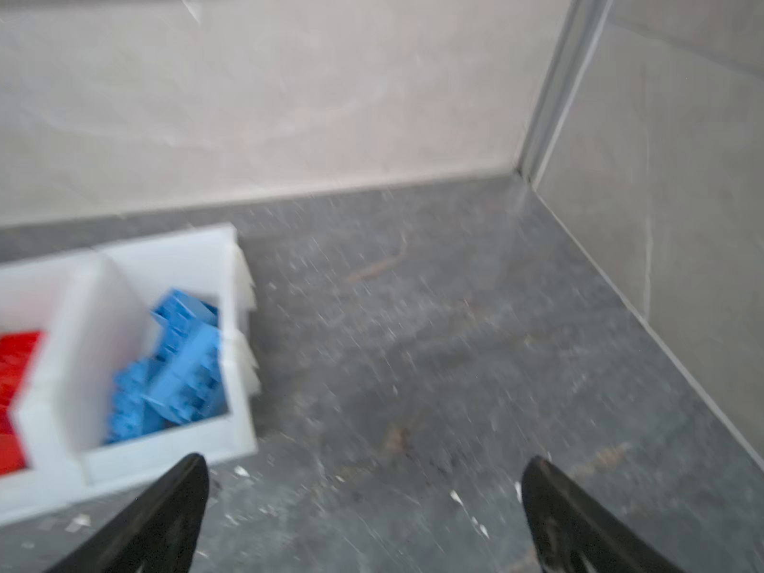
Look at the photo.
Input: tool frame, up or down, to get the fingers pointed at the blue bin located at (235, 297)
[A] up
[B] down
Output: B
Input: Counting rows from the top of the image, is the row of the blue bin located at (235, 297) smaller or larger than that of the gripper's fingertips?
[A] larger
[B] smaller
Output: B
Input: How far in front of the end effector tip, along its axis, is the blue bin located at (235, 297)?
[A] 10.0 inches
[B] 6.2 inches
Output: B
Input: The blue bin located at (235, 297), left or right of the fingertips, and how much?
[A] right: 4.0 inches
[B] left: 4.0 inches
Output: B
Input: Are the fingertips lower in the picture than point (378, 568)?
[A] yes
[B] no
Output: B
